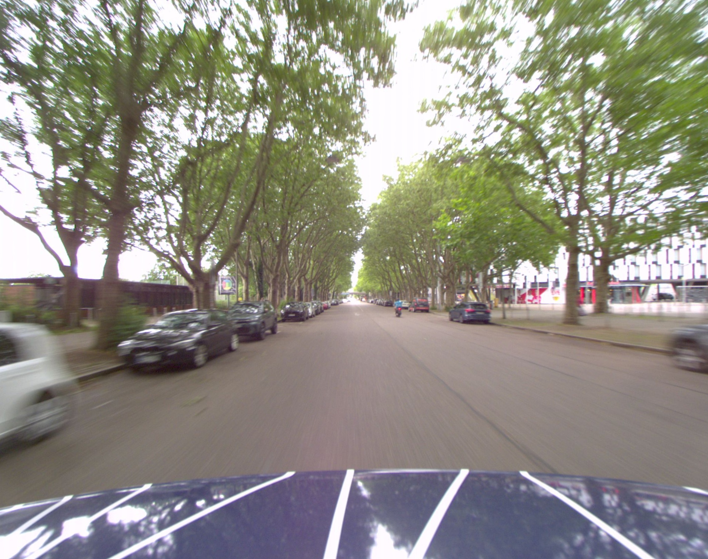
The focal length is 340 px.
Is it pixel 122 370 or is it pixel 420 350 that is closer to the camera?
pixel 122 370

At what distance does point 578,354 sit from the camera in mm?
10165

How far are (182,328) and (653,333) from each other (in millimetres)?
18110

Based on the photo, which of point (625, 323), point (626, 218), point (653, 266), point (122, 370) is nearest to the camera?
point (122, 370)

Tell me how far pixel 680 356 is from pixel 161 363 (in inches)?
451

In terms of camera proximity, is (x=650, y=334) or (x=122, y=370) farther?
(x=650, y=334)

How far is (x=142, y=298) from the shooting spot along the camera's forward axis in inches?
1422

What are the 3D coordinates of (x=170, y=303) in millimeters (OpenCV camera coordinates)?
(-22824, 3061, 41550)

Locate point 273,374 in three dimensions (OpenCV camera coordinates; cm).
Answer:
(-187, 220, 767)

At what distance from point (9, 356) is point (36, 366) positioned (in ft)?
0.94

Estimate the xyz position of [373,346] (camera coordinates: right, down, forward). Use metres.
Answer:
(0.68, 2.36, 11.75)

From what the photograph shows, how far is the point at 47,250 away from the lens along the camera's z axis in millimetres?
17083

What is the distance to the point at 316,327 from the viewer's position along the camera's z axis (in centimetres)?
2134

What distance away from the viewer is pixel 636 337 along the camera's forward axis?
13157 millimetres

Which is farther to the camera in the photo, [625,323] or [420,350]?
[625,323]

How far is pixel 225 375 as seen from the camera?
309 inches

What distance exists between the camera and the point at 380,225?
41.5 m

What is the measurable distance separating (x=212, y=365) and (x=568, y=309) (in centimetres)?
1668

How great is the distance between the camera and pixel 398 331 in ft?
56.1

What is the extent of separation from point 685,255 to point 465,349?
84.3m

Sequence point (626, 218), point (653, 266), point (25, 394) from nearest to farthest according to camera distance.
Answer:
point (25, 394) → point (626, 218) → point (653, 266)

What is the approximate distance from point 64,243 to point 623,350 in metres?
24.8

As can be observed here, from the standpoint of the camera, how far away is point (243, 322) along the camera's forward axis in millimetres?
13126
